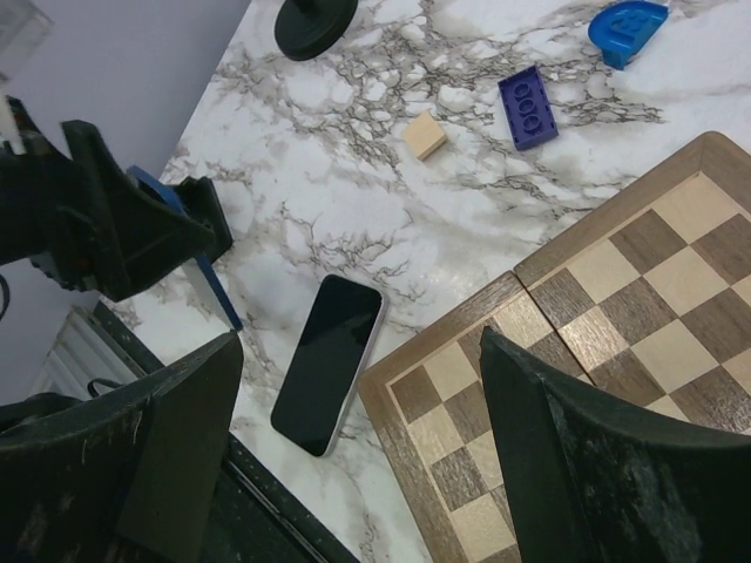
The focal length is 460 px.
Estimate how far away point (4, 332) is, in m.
0.595
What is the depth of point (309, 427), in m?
0.381
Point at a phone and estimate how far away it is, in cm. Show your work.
Location: (345, 317)
Opposite edges: (296, 444), (358, 284)
Apparent size = √((358 − 296)² + (444 − 284)²) = 172 px
Physical size ≈ 14.3 cm
Distance from the camera = focal length × physical size / apparent size = 460 × 14.3 / 172 = 38.2 cm
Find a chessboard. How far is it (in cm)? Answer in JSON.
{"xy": [631, 302], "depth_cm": 26.9}
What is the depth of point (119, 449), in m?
0.082
